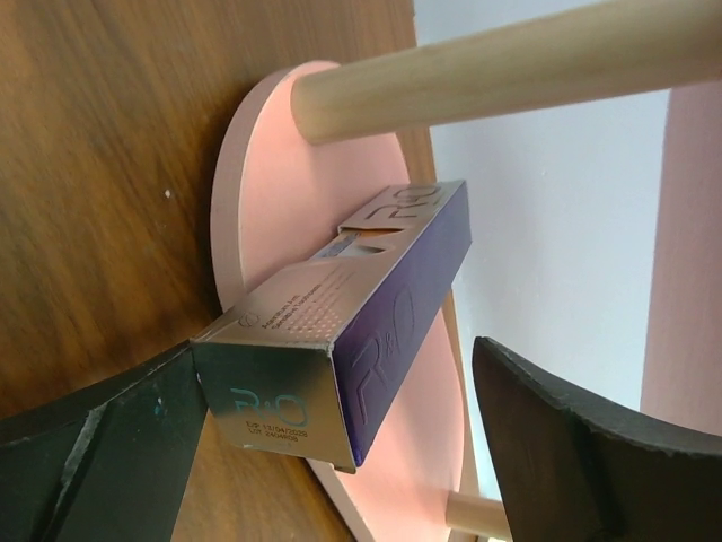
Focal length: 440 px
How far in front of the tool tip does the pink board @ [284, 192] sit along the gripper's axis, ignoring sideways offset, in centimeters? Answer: The pink board @ [284, 192] is 7.4 centimeters ahead.
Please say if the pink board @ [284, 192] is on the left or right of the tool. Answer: That's left.
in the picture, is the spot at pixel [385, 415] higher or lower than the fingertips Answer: The spot at pixel [385, 415] is lower in the picture.
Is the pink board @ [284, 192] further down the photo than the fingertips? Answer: No.
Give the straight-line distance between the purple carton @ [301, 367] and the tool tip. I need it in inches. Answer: 1.4 inches.
